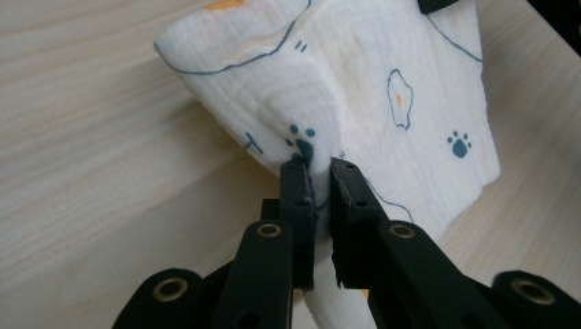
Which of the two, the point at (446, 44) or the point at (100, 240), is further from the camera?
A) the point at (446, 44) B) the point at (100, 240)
A
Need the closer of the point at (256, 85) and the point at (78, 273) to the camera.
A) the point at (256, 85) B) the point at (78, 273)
A
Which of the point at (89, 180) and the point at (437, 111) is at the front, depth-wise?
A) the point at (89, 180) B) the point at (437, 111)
A
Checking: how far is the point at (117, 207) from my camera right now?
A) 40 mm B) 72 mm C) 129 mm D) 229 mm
C
